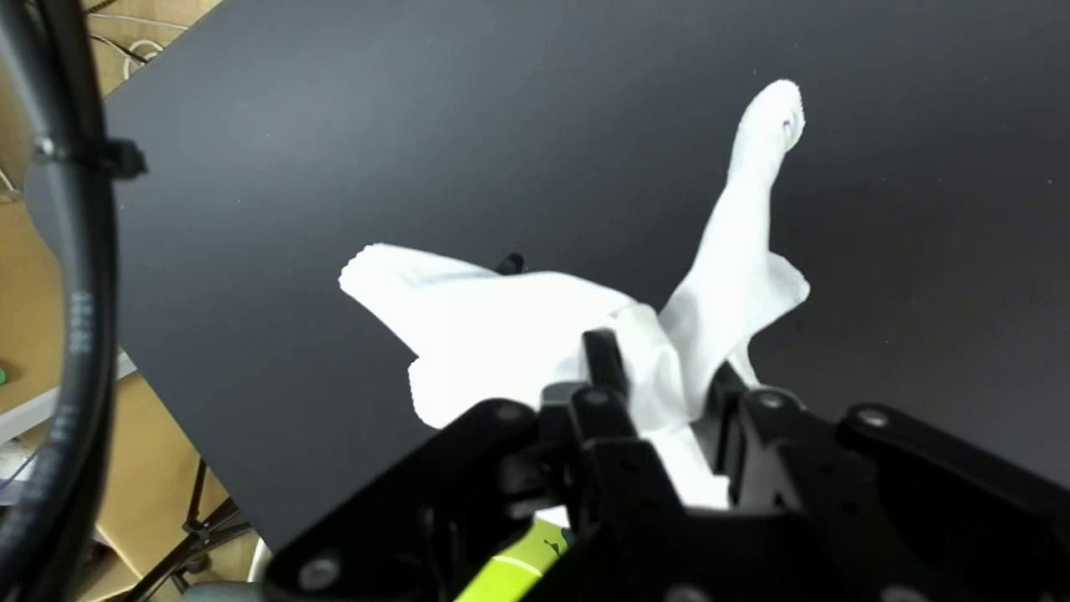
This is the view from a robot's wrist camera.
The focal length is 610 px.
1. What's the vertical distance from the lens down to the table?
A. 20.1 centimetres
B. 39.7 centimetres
B
